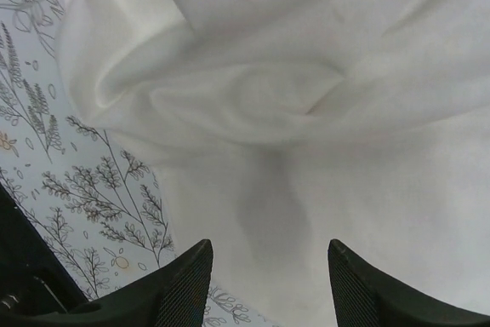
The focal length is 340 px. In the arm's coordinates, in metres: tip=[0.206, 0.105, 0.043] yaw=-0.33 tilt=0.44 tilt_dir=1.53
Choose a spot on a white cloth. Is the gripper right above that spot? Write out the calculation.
White cloth: at (373, 122)
Where the gripper would land: (279, 210)
Offset right in the picture ≈ 0.043 m
Offset up in the picture ≈ 0.050 m
Picture right, in the arm's axes = (cos(yaw), sin(yaw)) = (cos(-0.33), sin(-0.33)) = (0.946, -0.324)
Picture up, in the arm's axes = (-sin(yaw), cos(yaw)) = (0.324, 0.946)
Move = offset right × picture right + offset up × picture up = 0.043 × (0.946, -0.324) + 0.050 × (0.324, 0.946) = (0.057, 0.033) m
Goal = tip + move = (0.206, 0.105) + (0.057, 0.033) = (0.263, 0.138) m
Length of the move = √(0.057² + 0.033²) = 0.066 m
Lined up (within 0.02 m)? 0.066 ≥ 0.02, so no
